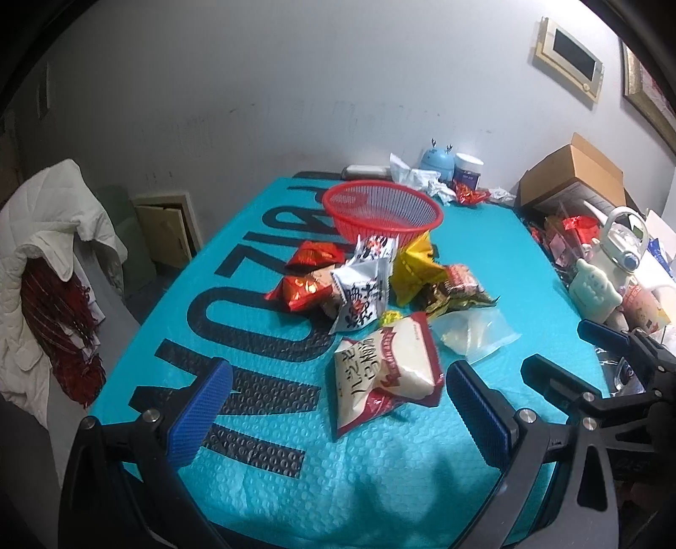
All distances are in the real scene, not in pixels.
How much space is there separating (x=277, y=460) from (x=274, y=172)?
2.339ft

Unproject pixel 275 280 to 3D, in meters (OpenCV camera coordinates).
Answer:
(-0.076, -0.007, 0.315)

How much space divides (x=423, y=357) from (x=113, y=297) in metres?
0.723

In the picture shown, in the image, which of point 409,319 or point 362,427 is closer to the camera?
point 362,427

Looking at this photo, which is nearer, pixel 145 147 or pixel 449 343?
pixel 449 343

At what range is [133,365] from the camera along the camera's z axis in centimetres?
19.9

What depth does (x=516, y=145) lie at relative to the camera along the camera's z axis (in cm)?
48.1

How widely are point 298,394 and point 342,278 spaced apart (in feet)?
0.355

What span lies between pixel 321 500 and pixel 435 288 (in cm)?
22.8

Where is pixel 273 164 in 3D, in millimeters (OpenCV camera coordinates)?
(-180, -349, 671)

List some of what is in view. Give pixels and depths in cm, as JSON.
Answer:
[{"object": "bench", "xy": [262, 472], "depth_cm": 15.3}, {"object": "red basket", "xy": [382, 208], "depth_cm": 44.4}, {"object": "desk", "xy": [485, 262], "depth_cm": 35.8}, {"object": "white-and-red pack", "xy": [387, 373], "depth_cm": 17.3}]

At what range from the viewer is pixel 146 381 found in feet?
0.622

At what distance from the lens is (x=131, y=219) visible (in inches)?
31.05

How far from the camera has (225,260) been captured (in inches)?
13.23

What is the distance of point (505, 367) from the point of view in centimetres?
22.4

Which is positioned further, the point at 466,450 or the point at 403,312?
the point at 403,312

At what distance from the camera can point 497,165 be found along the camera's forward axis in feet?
1.755

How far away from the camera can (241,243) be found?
0.368 metres
